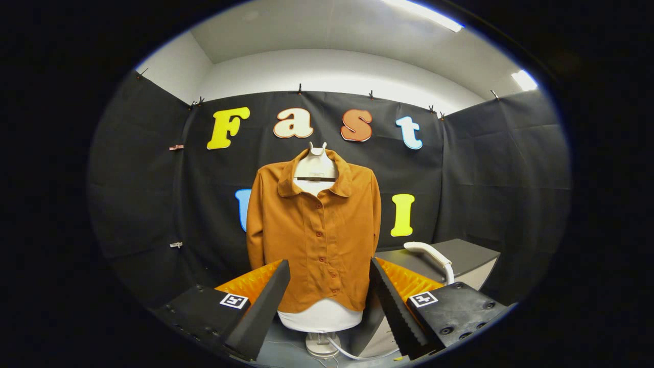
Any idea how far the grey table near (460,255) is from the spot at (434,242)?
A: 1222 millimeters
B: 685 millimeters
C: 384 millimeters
B
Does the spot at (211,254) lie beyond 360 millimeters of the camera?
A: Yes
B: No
A
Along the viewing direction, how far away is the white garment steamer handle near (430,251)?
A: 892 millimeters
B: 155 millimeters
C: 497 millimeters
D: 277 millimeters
C
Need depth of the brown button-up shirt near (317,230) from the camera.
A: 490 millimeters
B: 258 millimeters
A
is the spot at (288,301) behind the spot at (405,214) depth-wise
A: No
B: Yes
A
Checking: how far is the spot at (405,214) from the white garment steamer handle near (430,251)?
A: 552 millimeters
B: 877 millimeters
A
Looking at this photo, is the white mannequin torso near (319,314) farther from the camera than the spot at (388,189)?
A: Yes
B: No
B
